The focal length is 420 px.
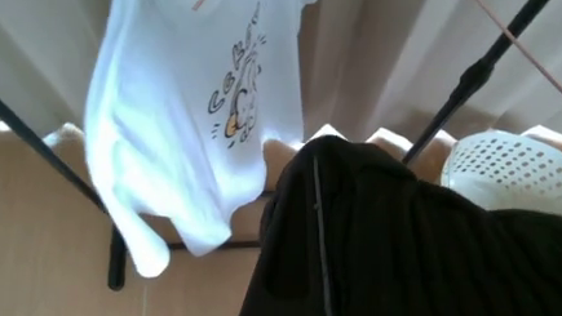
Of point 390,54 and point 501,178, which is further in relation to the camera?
point 501,178

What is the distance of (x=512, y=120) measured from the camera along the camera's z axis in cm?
137.2

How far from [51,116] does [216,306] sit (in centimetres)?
74.4

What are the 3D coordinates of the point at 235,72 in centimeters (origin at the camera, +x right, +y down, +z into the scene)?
(-6.1, -11.7, 60.1)

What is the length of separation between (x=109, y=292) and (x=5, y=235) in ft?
1.22

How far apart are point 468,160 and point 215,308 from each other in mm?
892

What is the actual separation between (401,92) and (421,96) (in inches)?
2.67

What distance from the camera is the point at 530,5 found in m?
0.48

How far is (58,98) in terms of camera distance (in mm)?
1182

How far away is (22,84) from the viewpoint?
1.11 m

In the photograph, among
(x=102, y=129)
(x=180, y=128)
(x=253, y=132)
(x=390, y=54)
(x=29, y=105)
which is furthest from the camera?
(x=29, y=105)

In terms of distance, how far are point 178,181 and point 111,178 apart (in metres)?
0.10

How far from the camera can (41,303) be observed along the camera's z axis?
1236mm

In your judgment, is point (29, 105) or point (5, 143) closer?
point (29, 105)

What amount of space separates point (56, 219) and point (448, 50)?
1238 mm

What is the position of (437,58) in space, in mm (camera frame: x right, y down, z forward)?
(398, -252, 1074)

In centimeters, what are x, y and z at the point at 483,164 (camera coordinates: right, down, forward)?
(63.9, 2.0, 130.4)

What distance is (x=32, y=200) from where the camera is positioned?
1.36 meters

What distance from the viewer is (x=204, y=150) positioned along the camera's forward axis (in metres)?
0.61

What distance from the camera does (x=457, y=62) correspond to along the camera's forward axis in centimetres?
107.2

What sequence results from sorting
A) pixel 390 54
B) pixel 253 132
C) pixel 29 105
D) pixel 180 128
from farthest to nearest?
1. pixel 29 105
2. pixel 390 54
3. pixel 253 132
4. pixel 180 128

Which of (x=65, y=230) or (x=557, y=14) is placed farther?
(x=65, y=230)

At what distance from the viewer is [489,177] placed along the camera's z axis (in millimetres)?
1357
